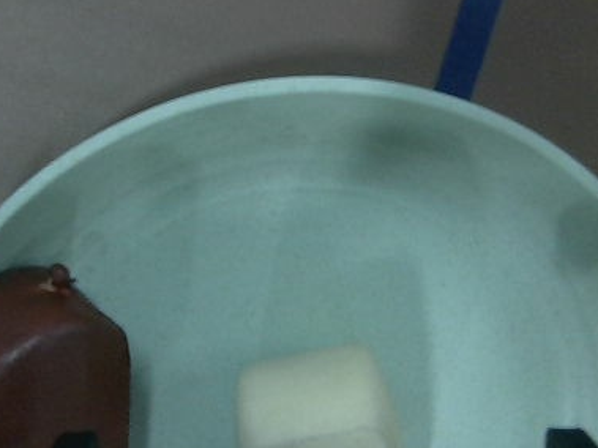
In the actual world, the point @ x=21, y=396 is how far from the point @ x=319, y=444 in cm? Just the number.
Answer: 6.4
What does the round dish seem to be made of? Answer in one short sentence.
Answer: It looks like smooth plastic or ceramic.
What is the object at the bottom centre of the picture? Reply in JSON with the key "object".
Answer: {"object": "a cream-coloured block with rounded edges"}
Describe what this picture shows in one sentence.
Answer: A pale green round dish sits on a grey-brown surface, holding a shiny dark reddish-brown item with a small nub and a soft-looking cream block, with a blue strip behind the dish.
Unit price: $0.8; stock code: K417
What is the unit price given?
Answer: $0.8 per unit
